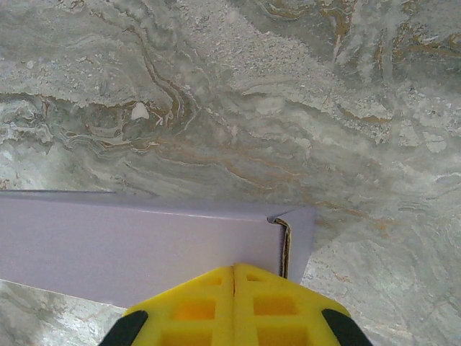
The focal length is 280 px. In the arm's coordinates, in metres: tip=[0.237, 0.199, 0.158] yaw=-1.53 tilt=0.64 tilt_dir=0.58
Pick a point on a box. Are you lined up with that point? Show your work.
Box: at (117, 249)
Where the gripper would land if it went straight down: (297, 231)
Error right in the image ≈ -0.054 m
Error up in the image ≈ 0.007 m, after correcting for the viewing angle (in raw pixels, the point is below the landing spot)
Image right, in the arm's axes = (cos(yaw), sin(yaw)) = (cos(-1.53), sin(-1.53)) = (0.041, -0.999)
Image up, in the arm's axes = (-sin(yaw), cos(yaw)) = (0.999, 0.041)
Move = error right * image right + error up * image up = -0.054 * (0.041, -0.999) + 0.007 * (0.999, 0.041) = (0.005, 0.054) m
Goal = tip + move = (0.237, 0.199) + (0.005, 0.054) = (0.242, 0.253) m
Distance to move = sqrt(0.005^2 + 0.054^2) = 0.054 m
Lined up (within 0.02 m)? 0.054 >= 0.02, so no
